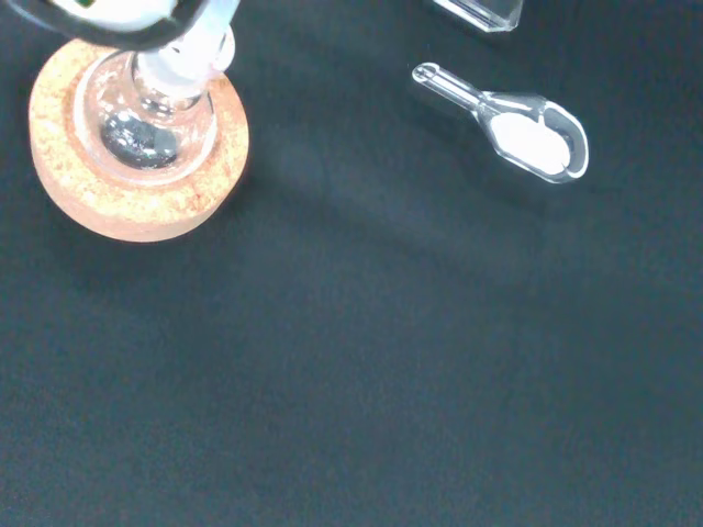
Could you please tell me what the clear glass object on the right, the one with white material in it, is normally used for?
Holding or transferring powder
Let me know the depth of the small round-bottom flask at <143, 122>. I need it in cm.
I'd estimate 24.1 centimeters.
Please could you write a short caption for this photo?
Lab glassware on a dark surface
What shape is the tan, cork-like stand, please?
It is round, like a thick ring or disc.
